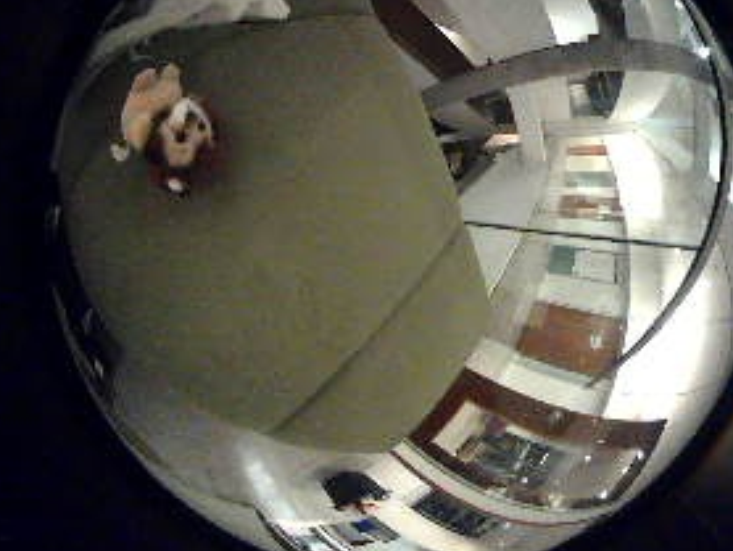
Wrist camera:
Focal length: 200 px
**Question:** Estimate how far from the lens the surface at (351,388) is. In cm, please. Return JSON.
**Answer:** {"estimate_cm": 43.5}

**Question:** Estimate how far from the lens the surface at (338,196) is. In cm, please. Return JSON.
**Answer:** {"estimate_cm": 29.4}

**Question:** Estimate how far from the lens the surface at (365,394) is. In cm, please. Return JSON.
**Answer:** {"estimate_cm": 46.3}

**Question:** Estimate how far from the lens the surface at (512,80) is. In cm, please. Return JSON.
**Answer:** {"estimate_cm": 187.2}

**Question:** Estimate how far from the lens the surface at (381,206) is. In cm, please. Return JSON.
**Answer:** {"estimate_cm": 34.1}

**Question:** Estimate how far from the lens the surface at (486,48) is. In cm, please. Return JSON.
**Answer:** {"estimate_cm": 166.4}

